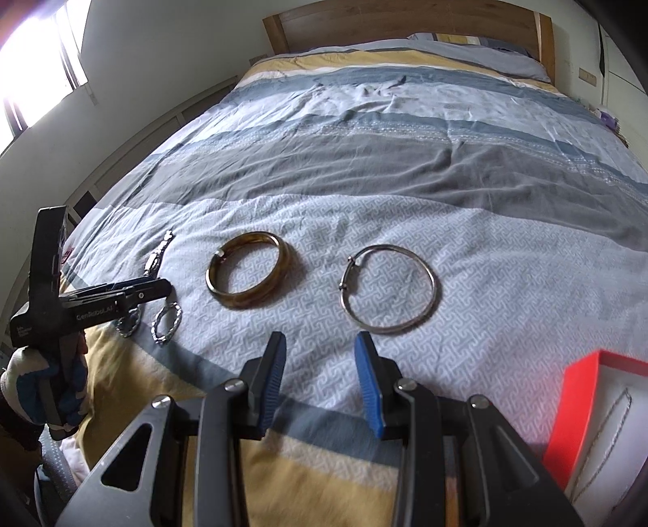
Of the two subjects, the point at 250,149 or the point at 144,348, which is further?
the point at 250,149

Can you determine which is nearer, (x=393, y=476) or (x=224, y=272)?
(x=393, y=476)

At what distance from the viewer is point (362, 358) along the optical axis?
10.3 cm

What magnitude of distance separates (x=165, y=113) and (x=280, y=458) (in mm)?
1801

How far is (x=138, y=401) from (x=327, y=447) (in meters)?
0.163

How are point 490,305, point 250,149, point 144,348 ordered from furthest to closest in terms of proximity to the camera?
1. point 250,149
2. point 144,348
3. point 490,305

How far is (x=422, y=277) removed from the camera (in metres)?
0.166

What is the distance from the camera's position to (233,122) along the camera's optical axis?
1.828 feet

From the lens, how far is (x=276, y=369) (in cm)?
10.0

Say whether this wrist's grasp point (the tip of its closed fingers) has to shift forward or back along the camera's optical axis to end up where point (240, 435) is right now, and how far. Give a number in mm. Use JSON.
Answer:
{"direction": "back", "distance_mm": 64}

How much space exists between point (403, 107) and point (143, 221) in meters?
0.506

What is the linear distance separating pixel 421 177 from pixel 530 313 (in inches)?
6.68

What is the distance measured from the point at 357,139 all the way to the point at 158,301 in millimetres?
322

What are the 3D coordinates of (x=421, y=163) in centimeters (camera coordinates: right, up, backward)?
(11.4, 12.3, -24.6)

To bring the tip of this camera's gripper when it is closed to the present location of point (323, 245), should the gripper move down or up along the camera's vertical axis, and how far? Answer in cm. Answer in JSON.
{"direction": "up", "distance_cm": 5.9}

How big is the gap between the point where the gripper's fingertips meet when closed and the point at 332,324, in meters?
0.032

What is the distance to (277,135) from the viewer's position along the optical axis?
1.272ft

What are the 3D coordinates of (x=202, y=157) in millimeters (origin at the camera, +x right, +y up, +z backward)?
(-237, 232, -423)

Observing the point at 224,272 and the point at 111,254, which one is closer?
the point at 224,272

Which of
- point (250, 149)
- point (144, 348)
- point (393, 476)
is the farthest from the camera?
point (250, 149)

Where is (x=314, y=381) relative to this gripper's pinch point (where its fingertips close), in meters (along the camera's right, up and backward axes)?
(-0.005, -0.028, -0.009)

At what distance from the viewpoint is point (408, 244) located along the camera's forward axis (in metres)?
0.185

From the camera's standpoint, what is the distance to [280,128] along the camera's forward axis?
41.0 centimetres

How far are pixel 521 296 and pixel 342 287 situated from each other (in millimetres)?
133

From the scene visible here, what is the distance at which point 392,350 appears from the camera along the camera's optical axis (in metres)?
0.140

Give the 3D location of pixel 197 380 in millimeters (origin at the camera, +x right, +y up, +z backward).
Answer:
(-90, -78, -153)

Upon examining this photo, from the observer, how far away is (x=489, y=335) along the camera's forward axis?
0.415 feet
